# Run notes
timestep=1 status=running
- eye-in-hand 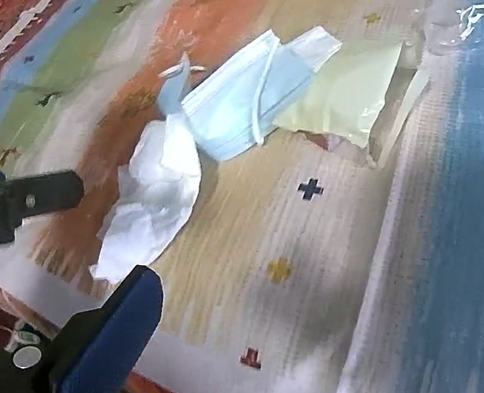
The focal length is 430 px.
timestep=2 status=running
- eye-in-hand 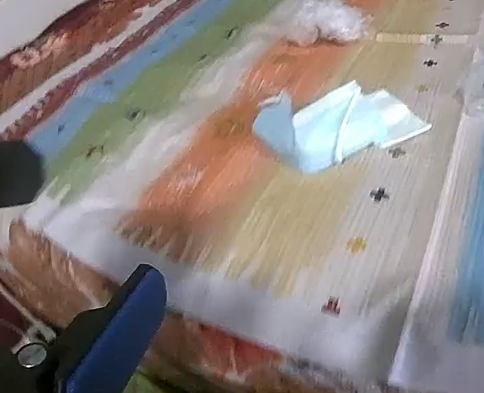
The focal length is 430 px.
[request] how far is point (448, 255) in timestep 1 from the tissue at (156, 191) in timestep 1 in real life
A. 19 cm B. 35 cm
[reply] A. 19 cm
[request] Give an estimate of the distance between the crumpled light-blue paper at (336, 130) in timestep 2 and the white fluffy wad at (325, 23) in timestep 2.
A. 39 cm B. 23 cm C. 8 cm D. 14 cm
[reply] B. 23 cm
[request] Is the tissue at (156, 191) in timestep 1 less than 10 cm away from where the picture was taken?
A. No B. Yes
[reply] A. No
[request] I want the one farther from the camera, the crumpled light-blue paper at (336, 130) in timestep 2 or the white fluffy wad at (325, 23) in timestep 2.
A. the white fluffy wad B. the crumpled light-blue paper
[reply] A. the white fluffy wad
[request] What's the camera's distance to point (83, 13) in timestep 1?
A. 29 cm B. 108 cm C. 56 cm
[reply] C. 56 cm
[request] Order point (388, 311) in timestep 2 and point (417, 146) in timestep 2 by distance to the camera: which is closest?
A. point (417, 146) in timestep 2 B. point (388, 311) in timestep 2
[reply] B. point (388, 311) in timestep 2
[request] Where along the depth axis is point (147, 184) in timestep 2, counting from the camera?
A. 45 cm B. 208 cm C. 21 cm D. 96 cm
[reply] A. 45 cm
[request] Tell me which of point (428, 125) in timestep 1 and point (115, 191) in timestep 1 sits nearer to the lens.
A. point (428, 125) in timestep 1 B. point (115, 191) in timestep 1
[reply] A. point (428, 125) in timestep 1
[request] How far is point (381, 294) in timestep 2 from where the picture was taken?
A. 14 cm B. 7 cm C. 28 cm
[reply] C. 28 cm
